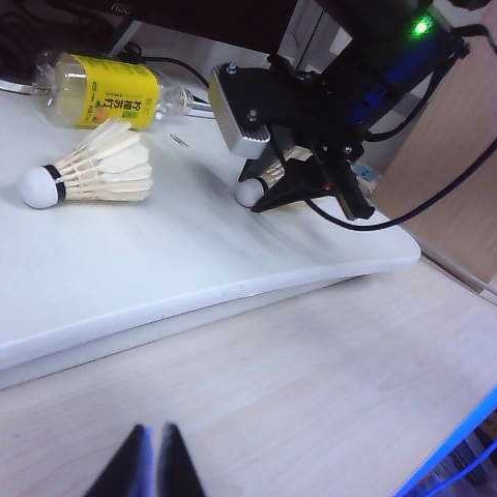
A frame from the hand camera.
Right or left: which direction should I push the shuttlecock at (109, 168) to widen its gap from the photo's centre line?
left
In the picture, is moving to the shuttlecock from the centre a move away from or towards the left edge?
towards
